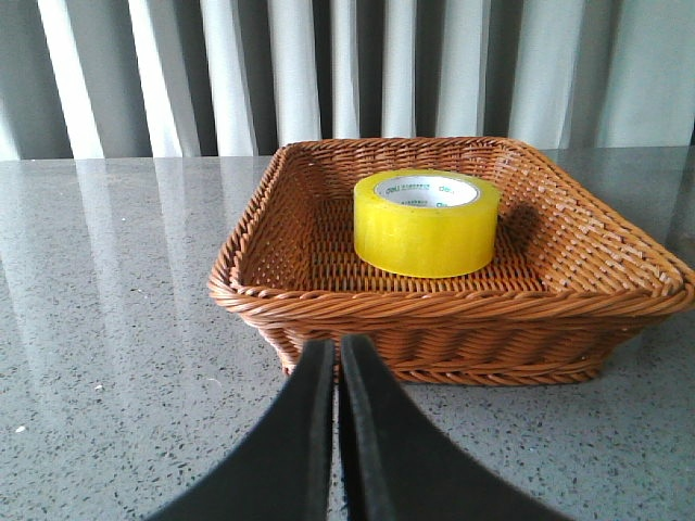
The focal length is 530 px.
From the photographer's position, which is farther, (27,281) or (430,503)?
(27,281)

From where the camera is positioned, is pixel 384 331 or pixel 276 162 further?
pixel 276 162

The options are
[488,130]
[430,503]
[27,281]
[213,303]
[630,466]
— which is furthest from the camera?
[488,130]

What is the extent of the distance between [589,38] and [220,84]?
0.495 m

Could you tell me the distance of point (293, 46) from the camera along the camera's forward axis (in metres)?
0.708

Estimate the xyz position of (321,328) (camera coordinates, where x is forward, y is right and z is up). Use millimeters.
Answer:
(258, -13, -44)

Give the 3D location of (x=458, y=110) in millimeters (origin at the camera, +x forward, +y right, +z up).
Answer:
(752, 156, 178)

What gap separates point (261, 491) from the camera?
2.48 inches

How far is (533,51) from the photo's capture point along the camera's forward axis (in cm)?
72.1

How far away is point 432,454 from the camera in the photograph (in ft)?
0.229

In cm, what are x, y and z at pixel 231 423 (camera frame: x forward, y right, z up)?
(27.3, -5.9, -9.5)

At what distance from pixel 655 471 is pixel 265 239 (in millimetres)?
245

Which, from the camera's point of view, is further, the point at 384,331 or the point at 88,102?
the point at 88,102

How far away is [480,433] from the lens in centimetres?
26.5

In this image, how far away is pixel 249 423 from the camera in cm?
27.2

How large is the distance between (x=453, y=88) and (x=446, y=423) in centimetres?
56.5

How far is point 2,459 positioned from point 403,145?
0.413 metres

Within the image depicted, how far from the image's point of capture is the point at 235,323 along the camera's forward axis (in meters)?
0.358

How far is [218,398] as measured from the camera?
29.0 centimetres

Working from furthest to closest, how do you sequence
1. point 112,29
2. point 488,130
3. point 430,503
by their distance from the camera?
point 488,130, point 112,29, point 430,503

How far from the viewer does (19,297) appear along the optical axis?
39.8 cm

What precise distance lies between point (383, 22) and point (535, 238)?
424 mm

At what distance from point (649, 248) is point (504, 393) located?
0.369 ft
